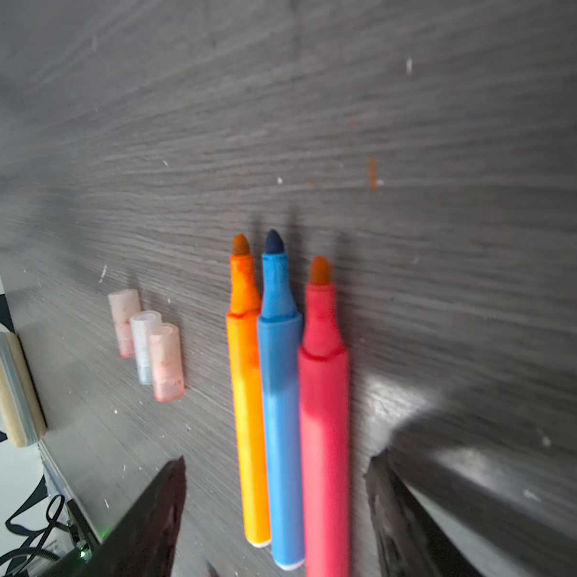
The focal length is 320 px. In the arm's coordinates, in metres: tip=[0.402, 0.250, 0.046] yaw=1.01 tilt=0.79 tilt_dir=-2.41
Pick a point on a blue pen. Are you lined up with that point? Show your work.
Blue pen: at (282, 399)
Where the gripper would land if lowered vertically: (304, 451)
Error right in the picture ≈ -0.009 m
Error up in the picture ≈ 0.013 m
Picture right, in the arm's axes = (cos(yaw), sin(yaw)) = (cos(1.01), sin(1.01)) = (0.532, 0.847)
Picture up, in the arm's axes = (-sin(yaw), cos(yaw)) = (-0.847, 0.532)
Move = error right × picture right + error up × picture up = -0.009 × (0.532, 0.847) + 0.013 × (-0.847, 0.532) = (-0.016, -0.001) m
Goal = tip + move = (0.402, 0.250) + (-0.016, -0.001) = (0.386, 0.249) m
Length of the move = √((-0.016)² + (-0.001)²) = 0.016 m
Lined up (within 0.02 m)? 0.016 < 0.02, so yes
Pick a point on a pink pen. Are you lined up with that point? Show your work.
Pink pen: at (323, 424)
Where the gripper would land if lowered vertically: (304, 451)
Error right in the picture ≈ 0.006 m
Error up in the picture ≈ 0.011 m
Picture right, in the arm's axes = (cos(yaw), sin(yaw)) = (cos(1.01), sin(1.01)) = (0.532, 0.847)
Picture up, in the arm's axes = (-sin(yaw), cos(yaw)) = (-0.847, 0.532)
Move = error right × picture right + error up × picture up = 0.006 × (0.532, 0.847) + 0.011 × (-0.847, 0.532) = (-0.006, 0.011) m
Goal = tip + move = (0.402, 0.250) + (-0.006, 0.011) = (0.396, 0.261) m
Length of the move = √((-0.006)² + 0.011²) = 0.013 m
Lined up (within 0.02 m)? 0.013 < 0.02, so yes
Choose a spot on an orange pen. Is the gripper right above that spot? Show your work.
Orange pen: at (249, 399)
Where the gripper would land if lowered vertically: (304, 451)
Error right in the picture ≈ -0.025 m
Error up in the picture ≈ 0.007 m
Picture right, in the arm's axes = (cos(yaw), sin(yaw)) = (cos(1.01), sin(1.01)) = (0.532, 0.847)
Picture up, in the arm's axes = (-sin(yaw), cos(yaw)) = (-0.847, 0.532)
Move = error right × picture right + error up × picture up = -0.025 × (0.532, 0.847) + 0.007 × (-0.847, 0.532) = (-0.019, -0.017) m
Goal = tip + move = (0.402, 0.250) + (-0.019, -0.017) = (0.383, 0.233) m
Length of the move = √((-0.019)² + (-0.017)²) = 0.025 m
Lined up (within 0.02 m)? 0.025 ≥ 0.02, so no
